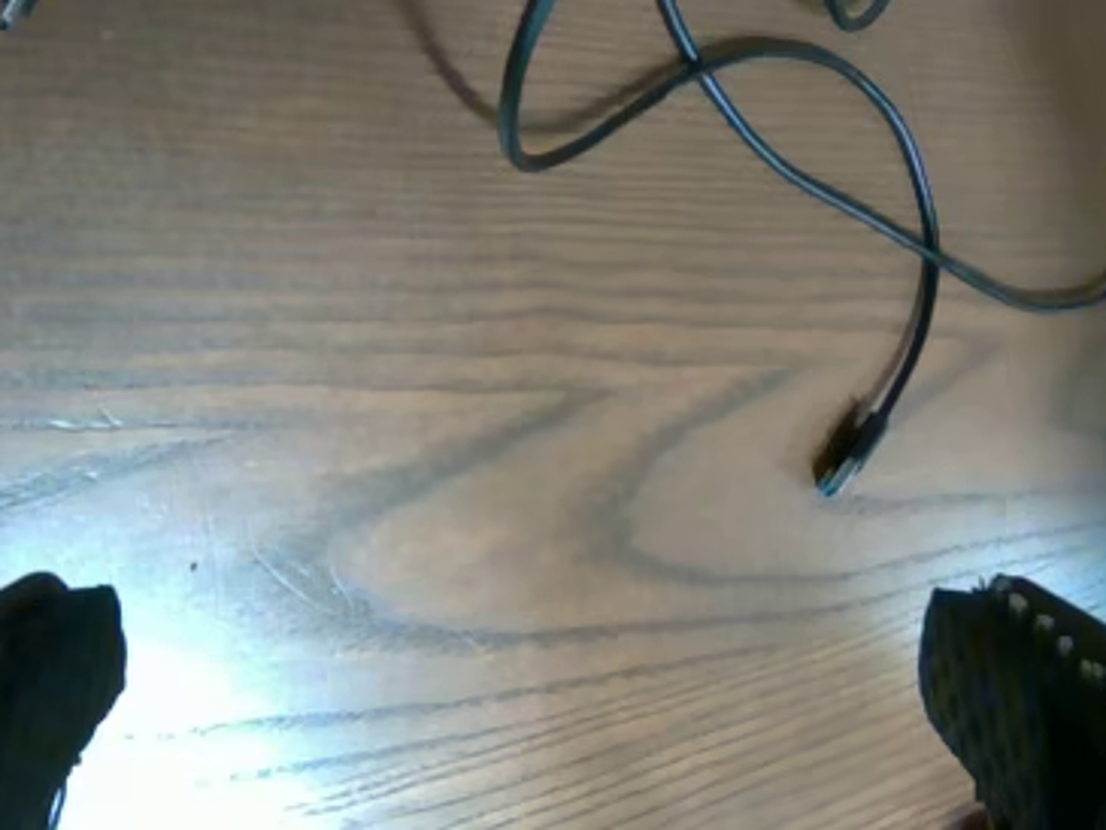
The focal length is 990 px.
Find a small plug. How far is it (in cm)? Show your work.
Pixel: (862, 431)
Opposite edges: (822, 493), (870, 412)
Apparent span = sqrt((870 - 822)^2 + (493 - 412)^2) = 94 px
Actual span: about 3.6 cm
Distance = focal length * actual span / apparent span = 990 * 3.6 / 94 = 37.9 cm
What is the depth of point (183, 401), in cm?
24.2
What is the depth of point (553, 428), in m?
0.295
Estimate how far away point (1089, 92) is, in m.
0.429
